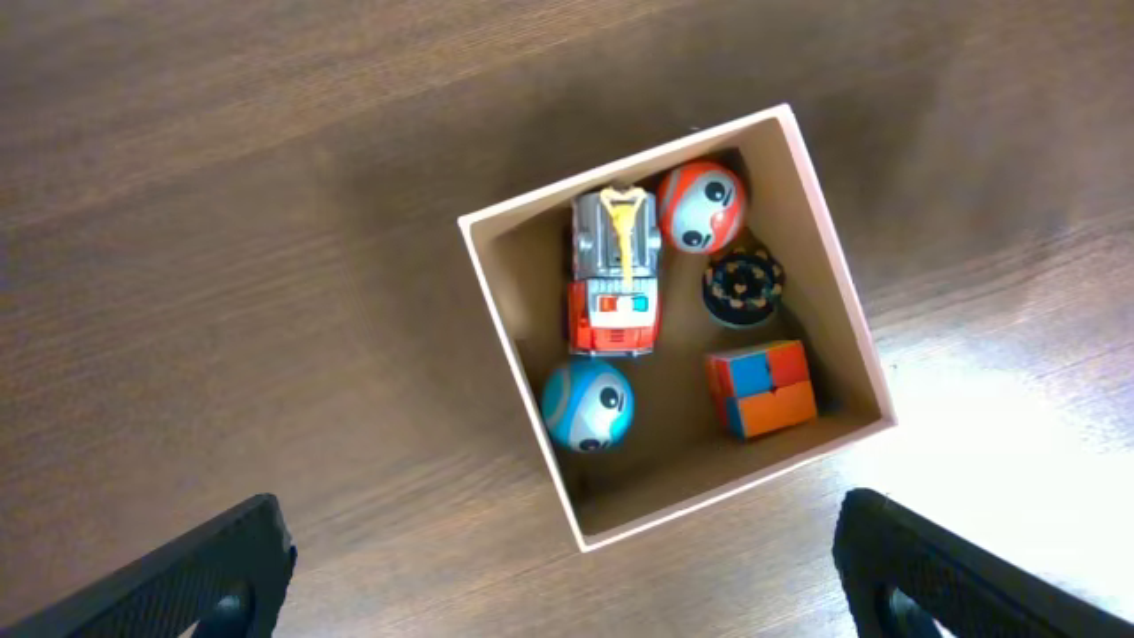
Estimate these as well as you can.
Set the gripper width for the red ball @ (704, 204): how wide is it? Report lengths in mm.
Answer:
51mm
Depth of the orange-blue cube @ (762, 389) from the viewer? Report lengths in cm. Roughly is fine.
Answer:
36cm
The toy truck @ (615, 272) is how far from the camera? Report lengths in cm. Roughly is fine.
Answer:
33cm
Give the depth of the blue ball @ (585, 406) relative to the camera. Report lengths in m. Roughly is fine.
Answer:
0.34m
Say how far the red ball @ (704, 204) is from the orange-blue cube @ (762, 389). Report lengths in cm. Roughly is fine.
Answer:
12cm
